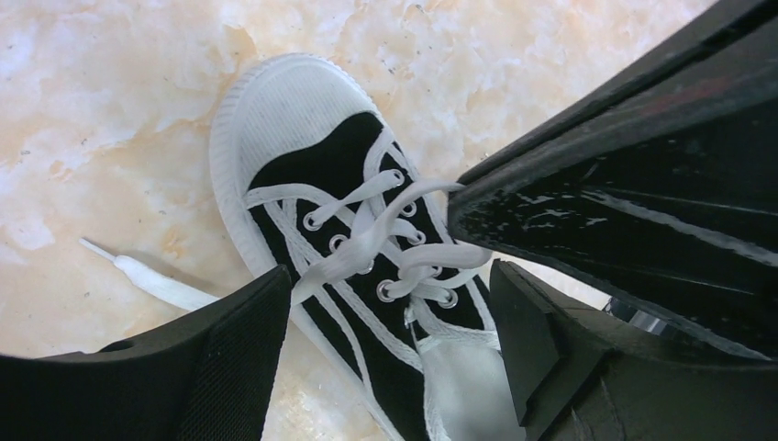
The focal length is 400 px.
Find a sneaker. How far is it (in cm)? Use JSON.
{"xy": [327, 207], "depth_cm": 17.2}
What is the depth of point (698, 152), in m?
0.069
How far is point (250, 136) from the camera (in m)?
0.173
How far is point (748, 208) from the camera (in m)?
0.072
